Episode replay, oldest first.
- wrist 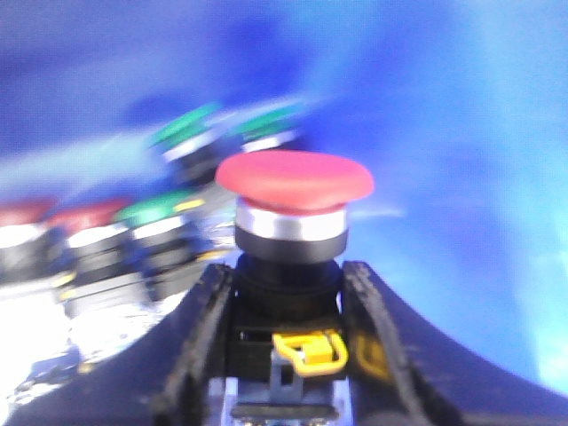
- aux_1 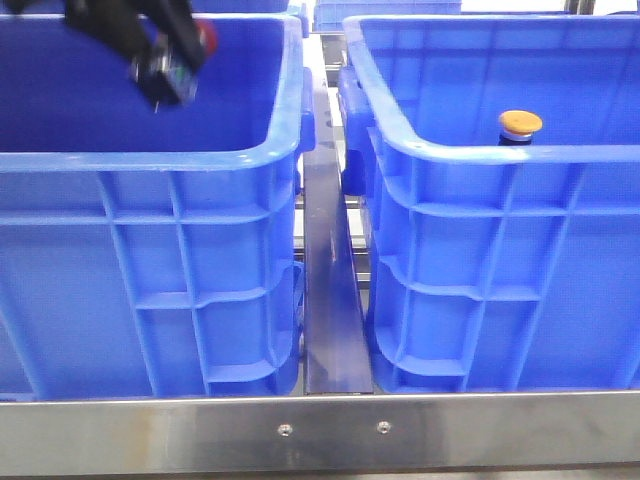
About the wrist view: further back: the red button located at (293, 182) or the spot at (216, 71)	The spot at (216, 71)
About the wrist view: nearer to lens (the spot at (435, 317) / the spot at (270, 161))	The spot at (270, 161)
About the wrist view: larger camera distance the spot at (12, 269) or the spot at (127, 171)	The spot at (127, 171)
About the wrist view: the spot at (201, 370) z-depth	0.071 meters
